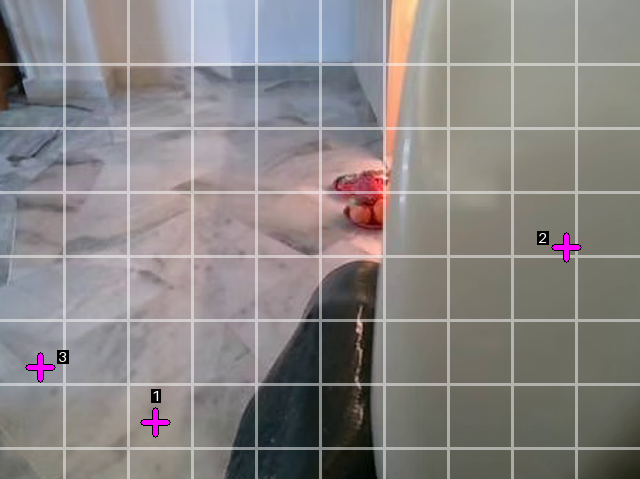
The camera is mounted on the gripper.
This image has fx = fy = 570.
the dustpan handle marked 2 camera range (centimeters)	6.1
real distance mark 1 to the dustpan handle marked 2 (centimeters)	107.8
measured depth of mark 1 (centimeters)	103.5
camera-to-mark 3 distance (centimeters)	115.9
